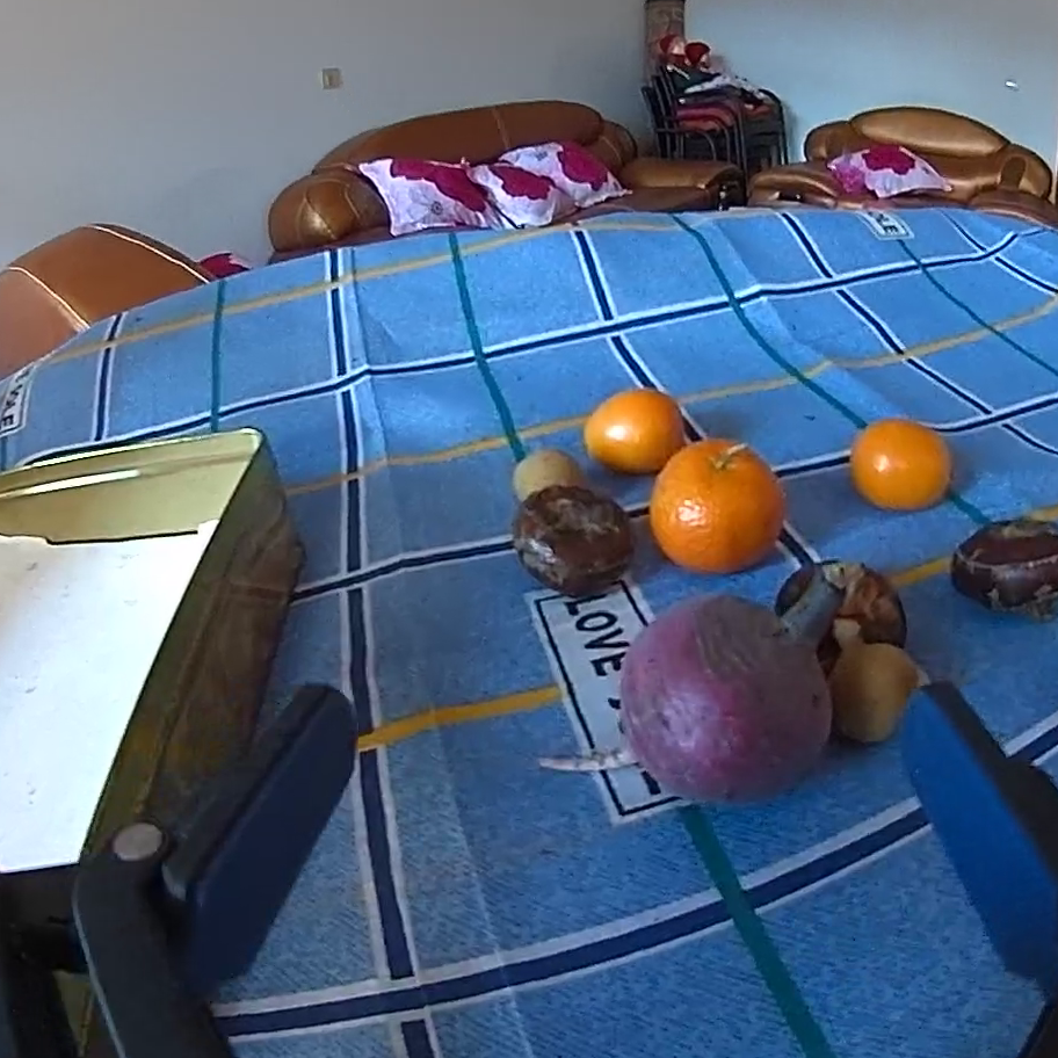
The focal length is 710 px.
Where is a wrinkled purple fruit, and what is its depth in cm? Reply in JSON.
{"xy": [725, 698], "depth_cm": 14.6}
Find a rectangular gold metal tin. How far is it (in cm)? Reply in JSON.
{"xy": [227, 514], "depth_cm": 19.6}
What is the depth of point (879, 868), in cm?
14.5
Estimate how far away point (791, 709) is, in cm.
14.8
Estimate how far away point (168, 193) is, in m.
1.965
